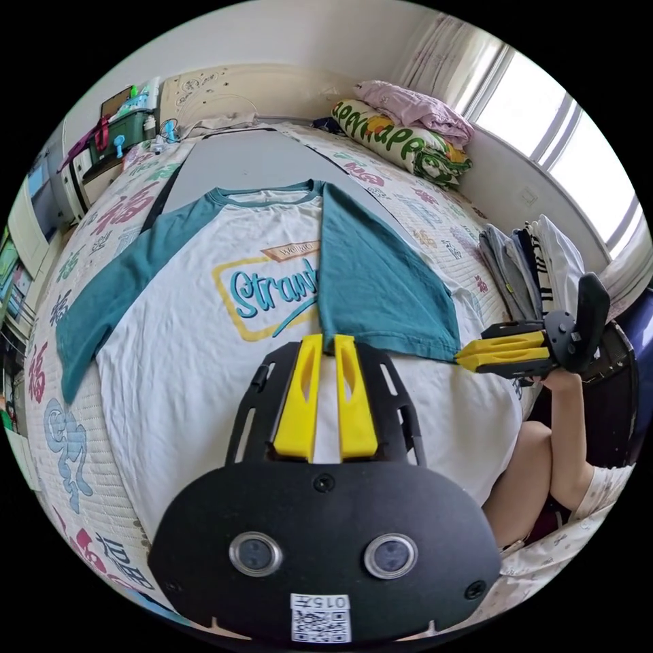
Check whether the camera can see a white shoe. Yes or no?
no
how about point x=339, y=276, is it farther than 10cm from the camera
Yes or no?
yes
Point to a white shirt, then give the depth in cm.
x=203, y=354, 18cm
How far apart, point to point, are point x=192, y=445 and point x=189, y=235, in cm? Round it.
32
